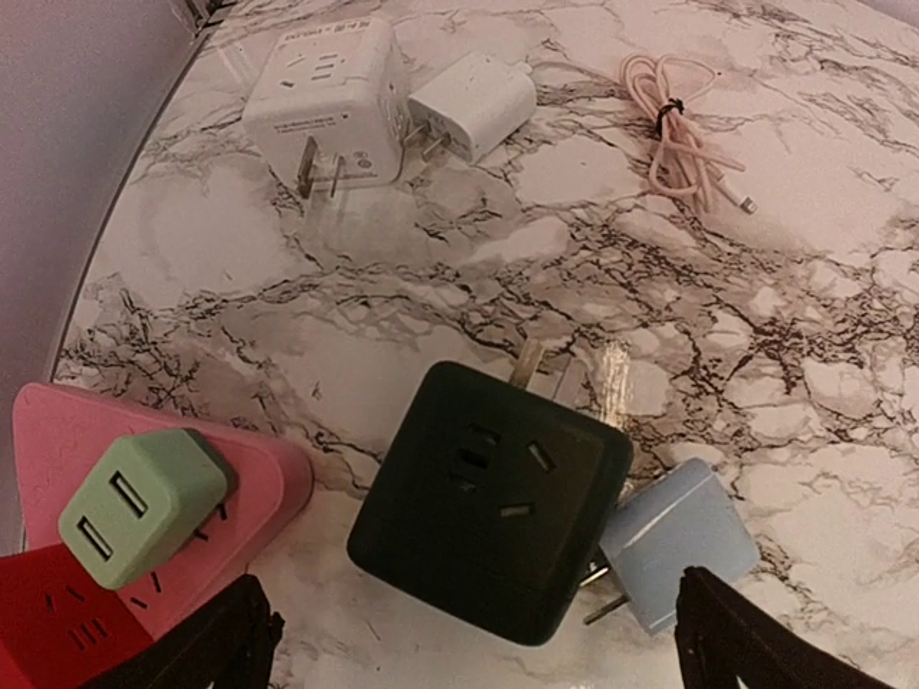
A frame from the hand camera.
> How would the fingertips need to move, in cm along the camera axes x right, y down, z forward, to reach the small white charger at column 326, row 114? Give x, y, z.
-5.4, -14.3, 6.8
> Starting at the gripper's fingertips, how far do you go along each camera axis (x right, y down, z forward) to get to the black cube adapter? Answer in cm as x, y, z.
0.5, -2.0, 1.6
